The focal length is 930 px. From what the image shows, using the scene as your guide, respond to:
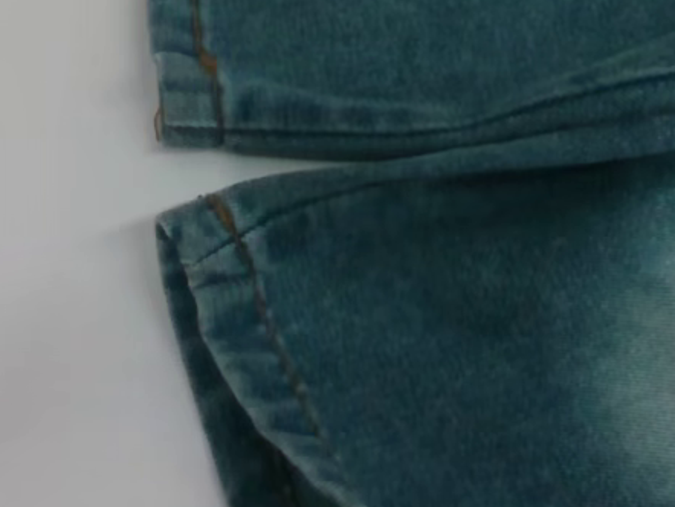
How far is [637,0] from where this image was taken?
0.269 m

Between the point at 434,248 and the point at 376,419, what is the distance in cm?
4.8

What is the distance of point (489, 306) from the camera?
0.807 feet

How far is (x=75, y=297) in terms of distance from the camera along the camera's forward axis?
25.4cm

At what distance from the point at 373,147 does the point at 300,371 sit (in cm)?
6.5

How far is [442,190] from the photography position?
9.90 inches

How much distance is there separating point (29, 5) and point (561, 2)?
0.516ft

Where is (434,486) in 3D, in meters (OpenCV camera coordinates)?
(0.024, 0.059, 0.237)

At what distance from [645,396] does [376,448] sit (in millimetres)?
70

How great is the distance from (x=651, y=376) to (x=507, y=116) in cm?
7.7

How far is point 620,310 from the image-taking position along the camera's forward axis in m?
0.244

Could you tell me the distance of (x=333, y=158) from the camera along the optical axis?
26.0cm

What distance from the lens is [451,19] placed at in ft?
0.887

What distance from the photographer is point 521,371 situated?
243 millimetres

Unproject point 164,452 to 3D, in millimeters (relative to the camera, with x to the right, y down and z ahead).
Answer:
(-44, 51, 243)

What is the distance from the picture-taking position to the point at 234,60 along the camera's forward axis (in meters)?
0.268

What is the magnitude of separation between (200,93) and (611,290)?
4.88 inches

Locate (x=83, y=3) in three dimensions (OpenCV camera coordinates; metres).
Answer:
(-0.076, -0.075, 0.277)
